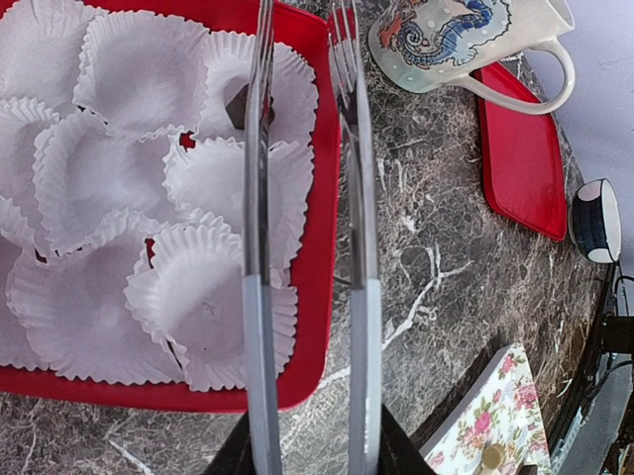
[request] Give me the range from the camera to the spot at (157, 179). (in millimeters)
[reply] 141 millimeters.
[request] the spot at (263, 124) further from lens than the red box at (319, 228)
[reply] No.
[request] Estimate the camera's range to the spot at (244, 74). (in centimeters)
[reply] 16.8 centimeters.
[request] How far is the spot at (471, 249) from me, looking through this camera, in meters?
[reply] 0.263 meters.
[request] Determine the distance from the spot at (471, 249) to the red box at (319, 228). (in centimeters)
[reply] 17.3 centimeters.
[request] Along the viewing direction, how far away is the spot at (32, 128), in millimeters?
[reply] 113 millimeters.
